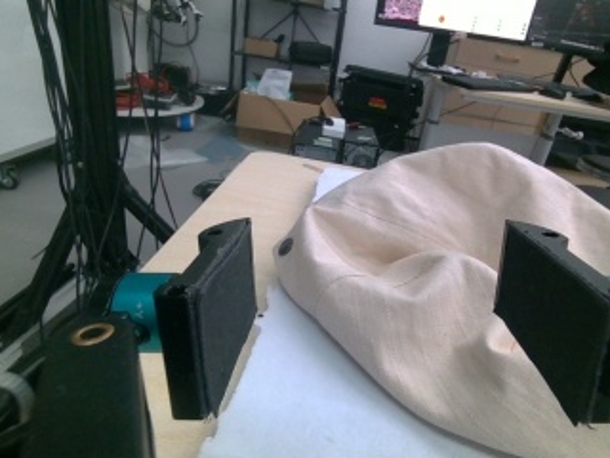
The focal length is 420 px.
(1) What's the depth of pixel column 105, row 270 in this frame? No need to be exact. Tell me briefly.
Solution: Depth: 4 feet.
(2) Compare the depth of pixel column 290, row 132 and the hat located at column 410, row 266; which is closer to the camera? Tell me briefly.
Solution: the hat located at column 410, row 266
(3) Of pixel column 477, row 394 and pixel column 460, row 123, which sits deeper in the scene? Tell me briefly.
Solution: It's pixel column 460, row 123.
(4) Looking at this photo, what's the depth of pixel column 279, row 62? No need to be exact. Tell me briefly.
Solution: Close to 10 feet.
(5) Roughly how far is pixel column 279, row 62 from pixel column 290, row 132 in the actual scene? No need to be exact. Tell me briefly.
Solution: The distance is about 2 feet.
(6) please estimate depth for pixel column 2, row 273
No need to be exact. Tell me briefly.
Solution: Estimated at 5 feet.
(7) distance from pixel column 105, row 270 to the hat located at column 410, row 266? No need to be exact. Tell me briefly.
Solution: Approximately 3 feet.
